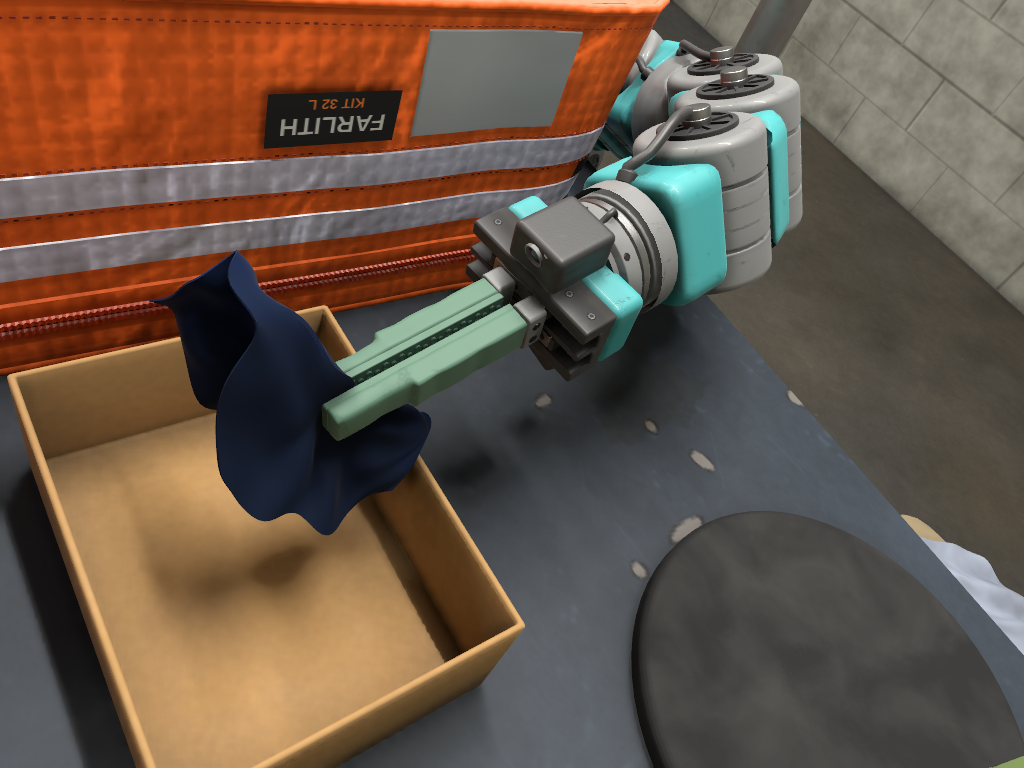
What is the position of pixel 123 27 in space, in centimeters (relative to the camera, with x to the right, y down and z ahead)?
(-15.6, -14.3, 31.7)

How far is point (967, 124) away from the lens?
258.8 cm

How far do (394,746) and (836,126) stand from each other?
10.196 ft

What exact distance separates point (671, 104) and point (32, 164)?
36.6 centimetres

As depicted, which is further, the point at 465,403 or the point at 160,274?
the point at 465,403

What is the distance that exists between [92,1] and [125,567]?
0.799 ft

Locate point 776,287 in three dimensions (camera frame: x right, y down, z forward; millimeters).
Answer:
(755, -275, 2248)

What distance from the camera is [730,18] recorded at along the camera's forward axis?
3221mm

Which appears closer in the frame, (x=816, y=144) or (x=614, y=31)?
(x=614, y=31)

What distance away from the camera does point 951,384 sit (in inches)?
86.74

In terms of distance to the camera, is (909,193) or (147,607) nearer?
(147,607)

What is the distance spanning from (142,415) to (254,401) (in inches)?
5.79

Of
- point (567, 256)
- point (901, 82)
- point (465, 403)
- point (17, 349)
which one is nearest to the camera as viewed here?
point (567, 256)

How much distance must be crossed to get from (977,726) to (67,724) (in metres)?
0.461

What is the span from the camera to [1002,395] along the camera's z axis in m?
2.245

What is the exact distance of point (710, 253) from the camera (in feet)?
1.311

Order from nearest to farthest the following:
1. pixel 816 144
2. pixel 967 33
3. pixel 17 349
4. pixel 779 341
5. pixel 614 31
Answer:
1. pixel 17 349
2. pixel 614 31
3. pixel 779 341
4. pixel 967 33
5. pixel 816 144

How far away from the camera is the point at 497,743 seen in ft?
1.223

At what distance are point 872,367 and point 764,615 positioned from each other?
6.232 feet

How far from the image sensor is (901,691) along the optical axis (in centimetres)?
44.0

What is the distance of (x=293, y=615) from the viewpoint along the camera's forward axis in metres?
0.379

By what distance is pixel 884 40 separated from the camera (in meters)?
2.741

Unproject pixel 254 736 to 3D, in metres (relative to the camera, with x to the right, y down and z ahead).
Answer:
(-0.111, 0.153, 0.341)
